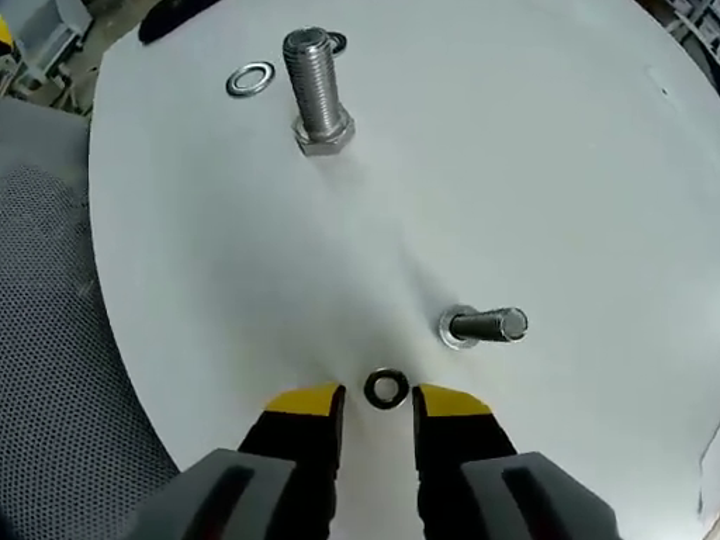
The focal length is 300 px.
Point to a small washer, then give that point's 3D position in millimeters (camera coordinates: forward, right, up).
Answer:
(387,390), at (125, 12, -54)

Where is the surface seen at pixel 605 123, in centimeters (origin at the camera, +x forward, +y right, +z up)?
(15.2, 19.3, 11.4)

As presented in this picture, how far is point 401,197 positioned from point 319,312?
0.068m

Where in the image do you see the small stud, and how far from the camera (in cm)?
(488, 328), 8.1 cm

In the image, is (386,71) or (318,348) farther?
(386,71)

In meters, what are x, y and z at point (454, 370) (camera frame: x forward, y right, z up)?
(0.125, 0.043, -0.046)

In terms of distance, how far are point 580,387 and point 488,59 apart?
225mm

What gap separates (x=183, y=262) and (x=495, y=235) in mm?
163

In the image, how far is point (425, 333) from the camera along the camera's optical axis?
129 millimetres

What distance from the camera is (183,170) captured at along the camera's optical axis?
0.499ft

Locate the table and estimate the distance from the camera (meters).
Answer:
(571, 134), 0.149 meters

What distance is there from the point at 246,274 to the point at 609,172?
9.36 inches

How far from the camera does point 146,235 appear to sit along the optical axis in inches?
5.69

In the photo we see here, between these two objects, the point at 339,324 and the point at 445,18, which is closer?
the point at 339,324

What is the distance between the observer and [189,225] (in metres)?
0.144

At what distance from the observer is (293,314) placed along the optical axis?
5.24 inches

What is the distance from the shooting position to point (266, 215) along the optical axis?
14.3cm

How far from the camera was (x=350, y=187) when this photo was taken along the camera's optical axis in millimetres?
144

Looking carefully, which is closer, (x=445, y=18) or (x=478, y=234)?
(x=478, y=234)

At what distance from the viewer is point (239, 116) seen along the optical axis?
0.519ft
